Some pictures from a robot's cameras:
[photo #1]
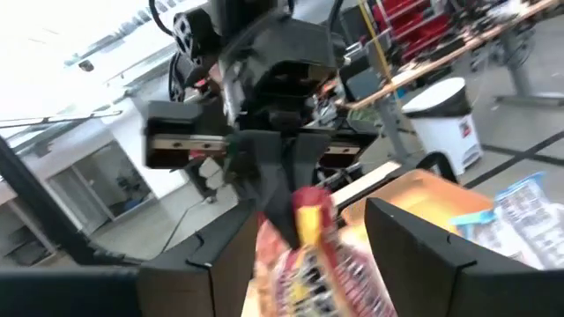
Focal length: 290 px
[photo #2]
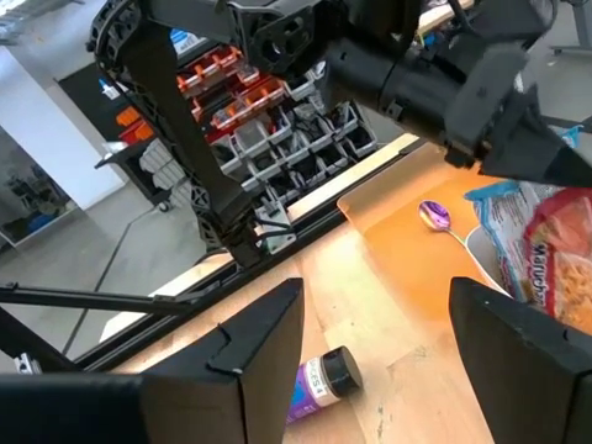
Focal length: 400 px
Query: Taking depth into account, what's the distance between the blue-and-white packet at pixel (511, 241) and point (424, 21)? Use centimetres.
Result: 209
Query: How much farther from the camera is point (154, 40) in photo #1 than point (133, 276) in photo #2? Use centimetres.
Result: 67
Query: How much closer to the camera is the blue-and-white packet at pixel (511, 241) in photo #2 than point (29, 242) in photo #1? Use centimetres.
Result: 420
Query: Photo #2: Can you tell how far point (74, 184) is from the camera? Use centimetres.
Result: 518
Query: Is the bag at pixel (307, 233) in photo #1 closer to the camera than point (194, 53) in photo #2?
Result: yep
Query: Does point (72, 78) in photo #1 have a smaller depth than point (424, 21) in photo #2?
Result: nope
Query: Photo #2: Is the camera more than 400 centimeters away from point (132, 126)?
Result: nope
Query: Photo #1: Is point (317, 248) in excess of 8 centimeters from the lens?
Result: yep
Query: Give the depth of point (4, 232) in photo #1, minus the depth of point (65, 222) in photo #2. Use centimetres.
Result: -126
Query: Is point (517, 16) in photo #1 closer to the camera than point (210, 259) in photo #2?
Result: nope
